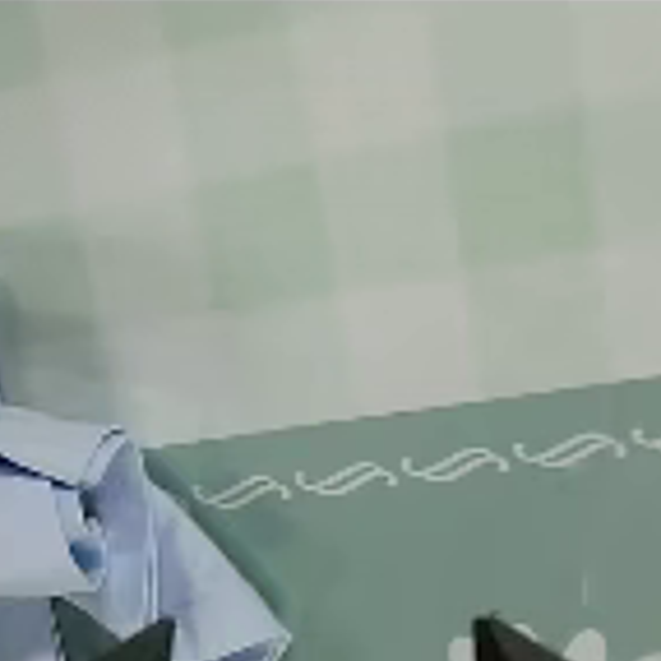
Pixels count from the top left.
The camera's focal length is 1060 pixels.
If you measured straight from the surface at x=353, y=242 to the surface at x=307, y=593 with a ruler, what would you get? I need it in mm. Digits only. 115
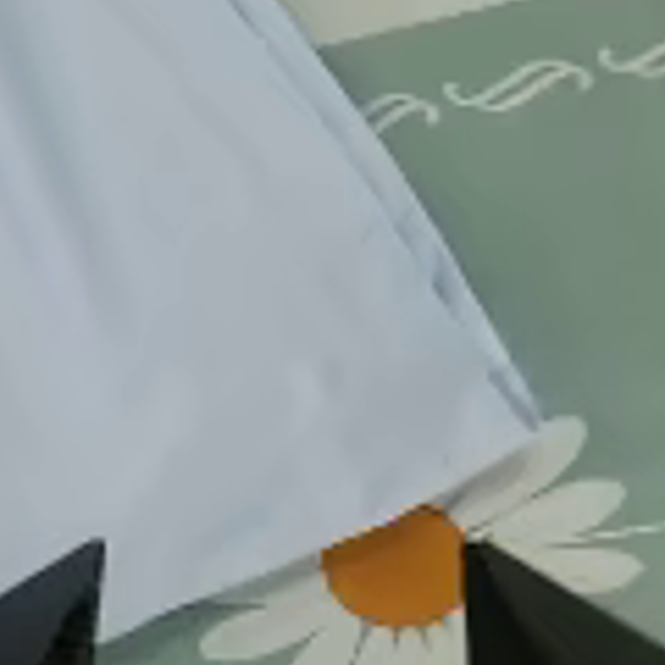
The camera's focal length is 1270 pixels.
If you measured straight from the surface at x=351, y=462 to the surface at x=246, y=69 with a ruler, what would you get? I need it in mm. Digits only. 103
